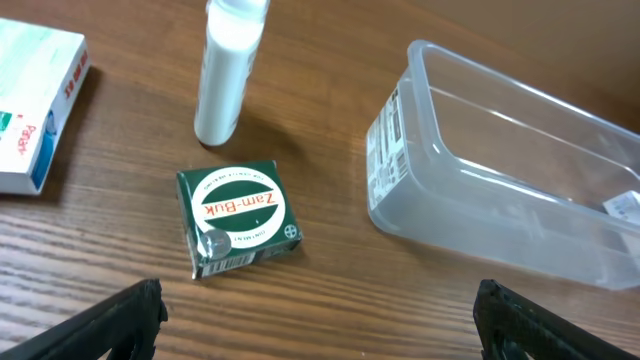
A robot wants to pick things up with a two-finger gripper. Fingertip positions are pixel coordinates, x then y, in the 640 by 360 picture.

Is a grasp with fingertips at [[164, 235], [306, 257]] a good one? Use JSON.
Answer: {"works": true}

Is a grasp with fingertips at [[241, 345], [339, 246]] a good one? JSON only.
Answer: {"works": false, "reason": "misses"}

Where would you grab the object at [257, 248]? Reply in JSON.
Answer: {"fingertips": [[161, 243], [293, 204]]}

